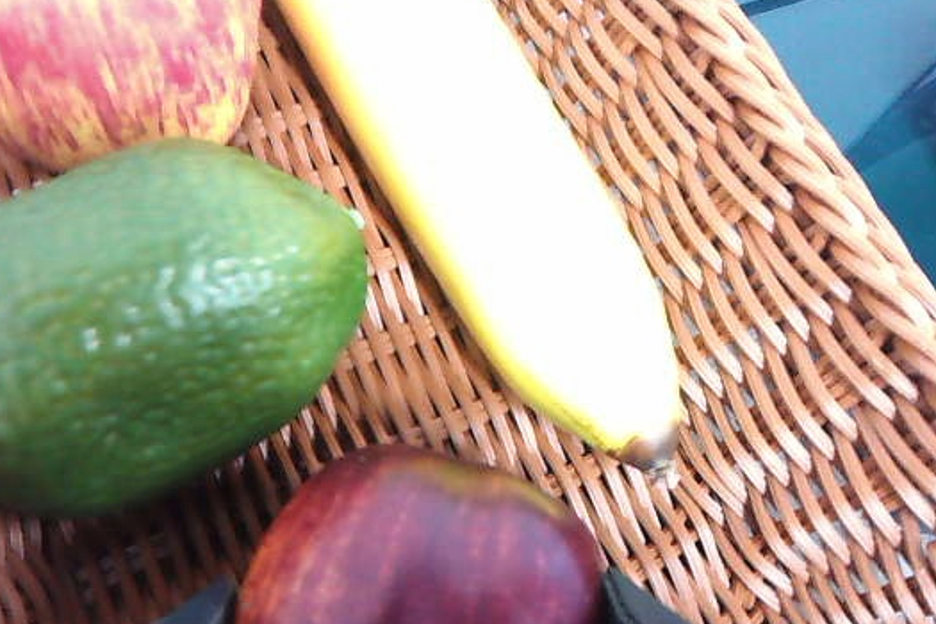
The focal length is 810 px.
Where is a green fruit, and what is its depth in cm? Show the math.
Location: (120, 323)
Edges: (58, 177), (191, 479)
Apparent size = √((191 - 58)² + (479 - 177)²) = 330 px
Real size ≈ 5.5 cm
Depth = focal length · real size / apparent size = 810 · 5.5 / 330 = 13.5 cm
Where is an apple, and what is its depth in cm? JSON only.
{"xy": [77, 49], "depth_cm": 13.8}
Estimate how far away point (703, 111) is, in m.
0.162
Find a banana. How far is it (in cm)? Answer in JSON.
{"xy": [489, 205], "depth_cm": 15.4}
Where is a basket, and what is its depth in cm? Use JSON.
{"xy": [835, 457], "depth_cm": 15.5}
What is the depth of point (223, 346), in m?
0.133
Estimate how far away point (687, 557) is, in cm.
17.7
